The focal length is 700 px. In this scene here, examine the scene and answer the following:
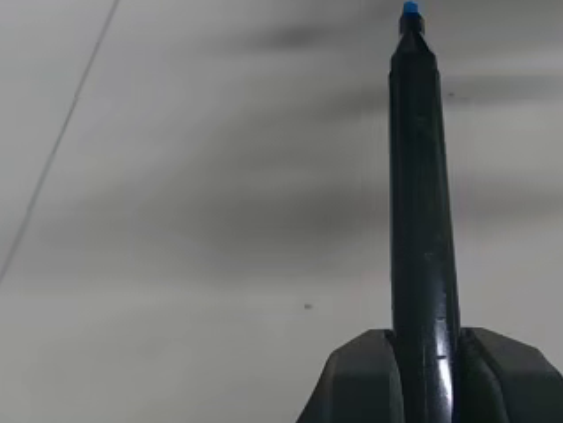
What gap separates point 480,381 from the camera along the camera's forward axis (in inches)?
3.02

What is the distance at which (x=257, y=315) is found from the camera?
0.194 metres

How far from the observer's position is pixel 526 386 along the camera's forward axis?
0.234ft

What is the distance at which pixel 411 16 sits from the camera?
129mm

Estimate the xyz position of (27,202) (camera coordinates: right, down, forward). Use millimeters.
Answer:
(-87, -2, 255)

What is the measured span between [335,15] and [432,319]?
19.8 cm

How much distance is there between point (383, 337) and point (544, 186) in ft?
0.396

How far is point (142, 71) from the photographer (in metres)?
0.283

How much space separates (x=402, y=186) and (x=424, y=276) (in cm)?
1.7

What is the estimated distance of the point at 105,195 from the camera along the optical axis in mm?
246

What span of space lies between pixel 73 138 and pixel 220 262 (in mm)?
92

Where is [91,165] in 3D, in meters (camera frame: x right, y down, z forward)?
(-0.066, -0.015, 0.257)

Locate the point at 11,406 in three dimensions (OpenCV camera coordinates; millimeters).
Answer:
(-76, 56, 202)

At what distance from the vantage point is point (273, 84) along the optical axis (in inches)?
10.04

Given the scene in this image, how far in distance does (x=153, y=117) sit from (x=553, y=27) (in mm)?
142

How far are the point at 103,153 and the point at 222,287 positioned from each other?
0.082 m

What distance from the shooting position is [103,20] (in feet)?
1.029

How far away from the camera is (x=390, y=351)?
0.279 feet
